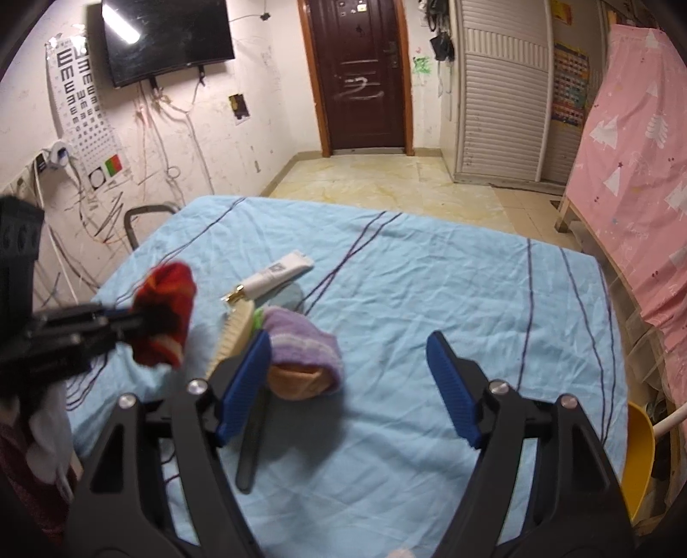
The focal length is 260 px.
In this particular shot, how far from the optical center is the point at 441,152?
2.197 metres

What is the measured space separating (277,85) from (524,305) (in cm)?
255.6

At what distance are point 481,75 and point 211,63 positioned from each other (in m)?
1.691

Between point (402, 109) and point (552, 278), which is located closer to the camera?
point (552, 278)

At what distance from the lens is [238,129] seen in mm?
1481

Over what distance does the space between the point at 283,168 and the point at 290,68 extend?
3.238 feet

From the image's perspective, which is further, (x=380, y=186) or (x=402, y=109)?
(x=402, y=109)

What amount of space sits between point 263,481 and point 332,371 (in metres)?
0.081

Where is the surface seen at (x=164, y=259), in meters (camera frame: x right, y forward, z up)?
(-0.230, 0.272, 0.015)

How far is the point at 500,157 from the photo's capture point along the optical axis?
162.1 centimetres

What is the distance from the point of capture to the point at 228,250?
0.266 metres

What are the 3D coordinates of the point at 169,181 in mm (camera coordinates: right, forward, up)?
(-838, 985, 418)

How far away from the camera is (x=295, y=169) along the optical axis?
233.6 cm

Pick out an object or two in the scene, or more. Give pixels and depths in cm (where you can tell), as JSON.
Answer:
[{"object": "yellow plastic scoop", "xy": [640, 451]}, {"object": "purple knitted sock", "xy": [307, 339], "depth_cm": 13.3}]

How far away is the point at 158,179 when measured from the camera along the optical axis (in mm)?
910

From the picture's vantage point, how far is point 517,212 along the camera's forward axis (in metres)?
1.522

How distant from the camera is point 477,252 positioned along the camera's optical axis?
0.716ft

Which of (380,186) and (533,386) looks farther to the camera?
(380,186)
